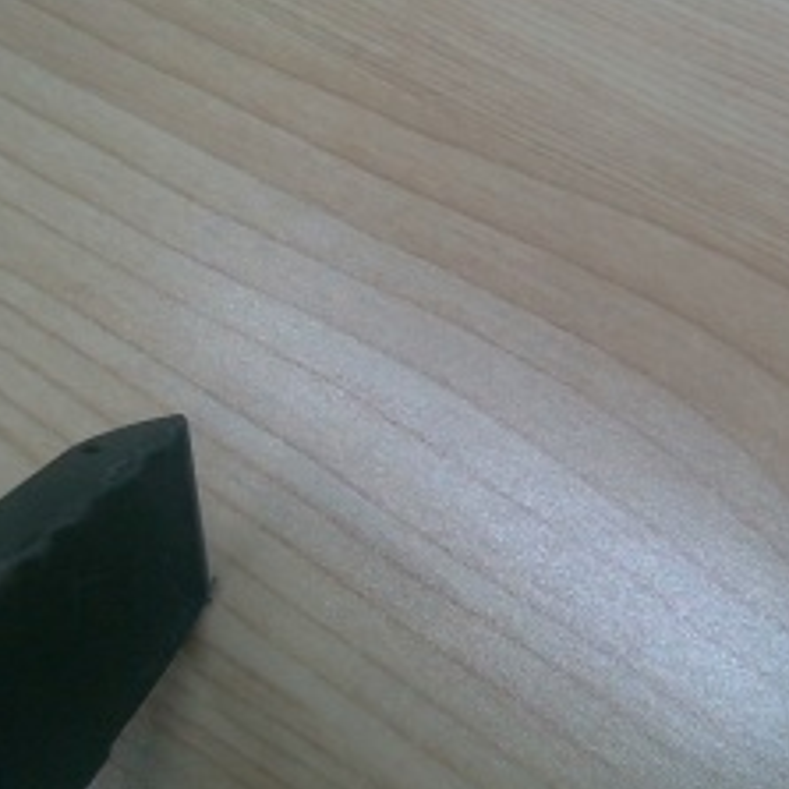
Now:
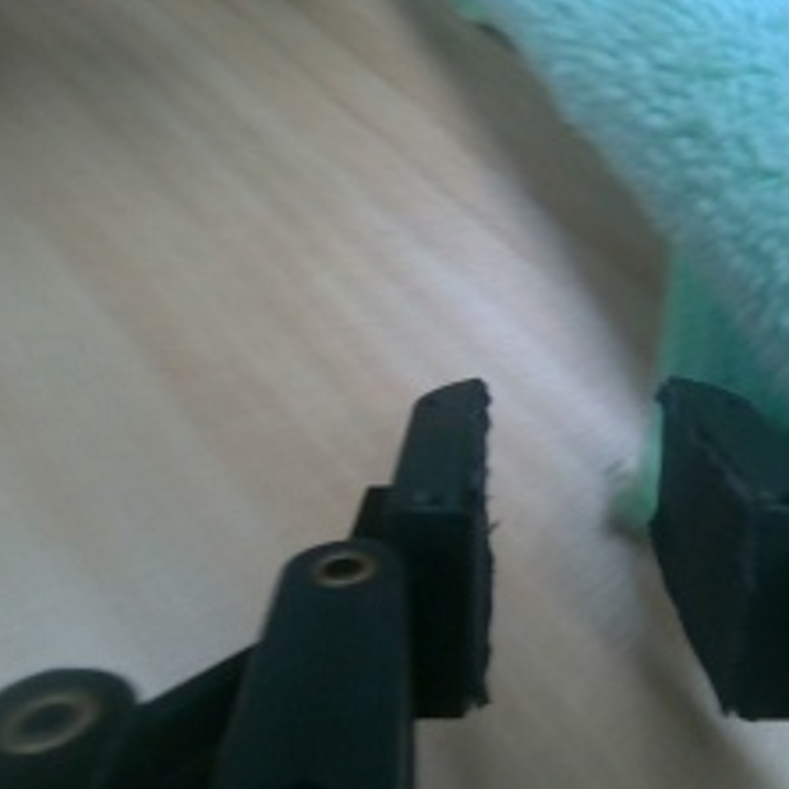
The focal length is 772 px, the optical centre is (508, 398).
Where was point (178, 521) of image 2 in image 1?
out of view
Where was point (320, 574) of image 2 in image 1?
on the gripper
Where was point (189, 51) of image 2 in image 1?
out of view
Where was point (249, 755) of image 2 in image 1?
on the gripper
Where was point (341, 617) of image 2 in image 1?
on the gripper
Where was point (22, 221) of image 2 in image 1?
out of view
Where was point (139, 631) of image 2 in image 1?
out of view
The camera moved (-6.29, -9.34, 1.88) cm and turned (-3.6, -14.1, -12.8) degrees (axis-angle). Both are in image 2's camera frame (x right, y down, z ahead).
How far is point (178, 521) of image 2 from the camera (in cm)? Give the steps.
Match in image 1: out of view, so can't triangulate
Depth ~ 13.7 cm
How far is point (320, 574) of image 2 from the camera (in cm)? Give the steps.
Match in image 1: it moves with the camera, so can't triangulate
Depth ~ 6.9 cm
